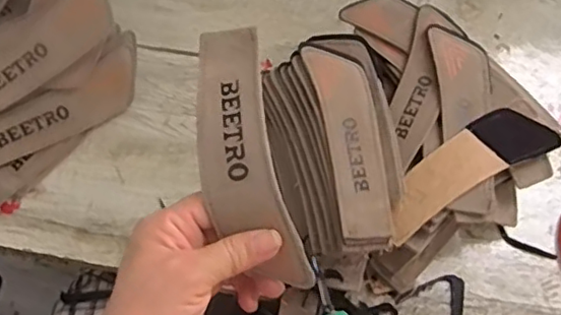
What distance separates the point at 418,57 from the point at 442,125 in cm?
6.8

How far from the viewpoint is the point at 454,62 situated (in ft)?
1.70

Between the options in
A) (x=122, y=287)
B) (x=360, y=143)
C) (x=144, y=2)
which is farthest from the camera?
(x=144, y=2)

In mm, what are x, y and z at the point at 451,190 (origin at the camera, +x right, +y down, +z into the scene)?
(132, 25, 463)

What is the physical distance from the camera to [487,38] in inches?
24.07

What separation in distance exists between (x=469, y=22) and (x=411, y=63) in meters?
0.14

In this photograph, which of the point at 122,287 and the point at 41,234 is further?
the point at 41,234

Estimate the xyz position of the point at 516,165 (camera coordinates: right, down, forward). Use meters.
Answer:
(0.190, 0.006, 0.483)

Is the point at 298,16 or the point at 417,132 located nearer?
the point at 417,132

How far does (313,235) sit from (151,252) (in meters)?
0.17

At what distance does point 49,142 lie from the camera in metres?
0.51

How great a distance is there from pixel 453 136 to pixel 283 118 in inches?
5.51

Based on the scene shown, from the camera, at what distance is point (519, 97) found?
523 mm

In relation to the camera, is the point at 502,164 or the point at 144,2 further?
the point at 144,2

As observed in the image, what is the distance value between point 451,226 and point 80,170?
1.030ft

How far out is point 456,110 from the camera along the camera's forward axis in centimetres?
50.2

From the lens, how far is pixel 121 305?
0.31m

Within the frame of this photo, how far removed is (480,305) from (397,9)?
0.887 feet

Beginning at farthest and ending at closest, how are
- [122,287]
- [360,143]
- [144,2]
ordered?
1. [144,2]
2. [360,143]
3. [122,287]

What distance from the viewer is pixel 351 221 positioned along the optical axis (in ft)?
1.42

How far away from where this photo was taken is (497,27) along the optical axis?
2.032 ft

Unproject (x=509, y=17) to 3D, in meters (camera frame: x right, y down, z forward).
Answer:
(0.239, -0.146, 0.627)

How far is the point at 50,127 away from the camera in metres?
0.51
